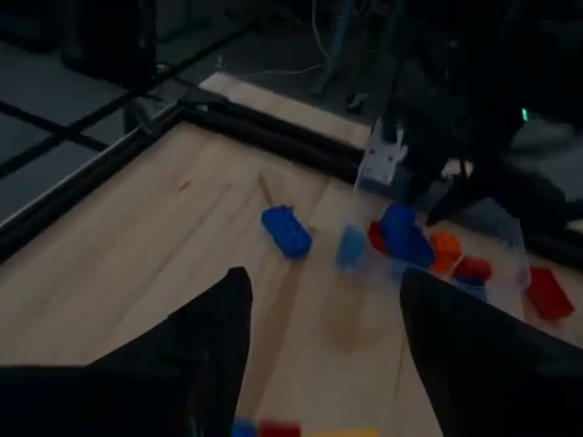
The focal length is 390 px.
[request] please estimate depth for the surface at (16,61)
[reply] 222.6 centimeters
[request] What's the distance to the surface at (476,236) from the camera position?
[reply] 54.9 centimeters
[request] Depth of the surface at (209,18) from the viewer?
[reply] 312.4 centimeters
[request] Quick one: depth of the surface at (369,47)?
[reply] 314.9 centimeters
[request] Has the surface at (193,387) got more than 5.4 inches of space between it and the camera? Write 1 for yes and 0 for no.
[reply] 0
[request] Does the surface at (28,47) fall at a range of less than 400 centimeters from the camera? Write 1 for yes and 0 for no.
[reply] 1
